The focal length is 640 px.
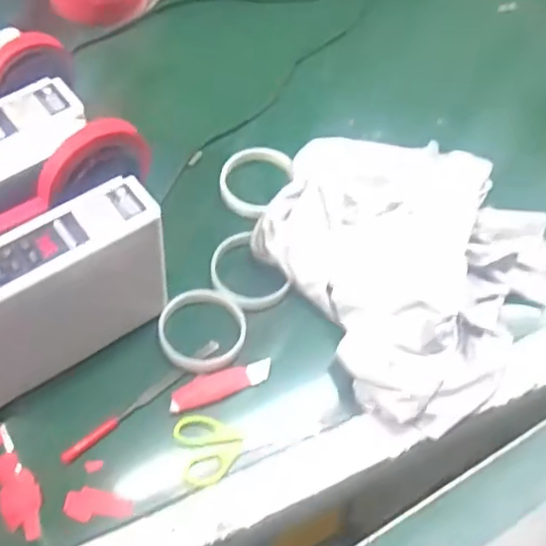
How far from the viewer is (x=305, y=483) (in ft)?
1.79

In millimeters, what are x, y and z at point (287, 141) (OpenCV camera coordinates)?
(11, -146, 783)

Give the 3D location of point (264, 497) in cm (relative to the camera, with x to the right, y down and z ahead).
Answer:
(-0.8, 19.5, 53.3)

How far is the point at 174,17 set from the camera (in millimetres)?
852

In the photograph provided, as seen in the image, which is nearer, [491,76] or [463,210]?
[463,210]

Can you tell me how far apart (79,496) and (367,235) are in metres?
0.38

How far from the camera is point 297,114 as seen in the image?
0.79 metres

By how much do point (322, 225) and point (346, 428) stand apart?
209 mm

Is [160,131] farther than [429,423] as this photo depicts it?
Yes

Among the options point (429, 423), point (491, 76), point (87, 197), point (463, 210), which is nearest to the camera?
point (87, 197)

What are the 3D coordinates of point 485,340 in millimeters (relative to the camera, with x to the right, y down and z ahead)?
(191, 67, 624)

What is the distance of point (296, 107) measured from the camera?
0.80 meters

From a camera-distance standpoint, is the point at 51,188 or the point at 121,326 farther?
the point at 121,326

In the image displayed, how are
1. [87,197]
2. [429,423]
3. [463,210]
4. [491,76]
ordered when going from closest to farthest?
[87,197] < [429,423] < [463,210] < [491,76]

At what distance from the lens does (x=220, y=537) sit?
51.0 centimetres

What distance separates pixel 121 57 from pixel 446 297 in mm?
498

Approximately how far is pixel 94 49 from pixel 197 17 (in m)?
0.14

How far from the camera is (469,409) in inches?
23.09

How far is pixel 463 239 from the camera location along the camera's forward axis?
0.66 m

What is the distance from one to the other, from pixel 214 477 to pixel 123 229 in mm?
227

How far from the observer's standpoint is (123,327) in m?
0.60

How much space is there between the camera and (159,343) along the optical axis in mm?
602

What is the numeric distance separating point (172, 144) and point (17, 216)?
0.40 m
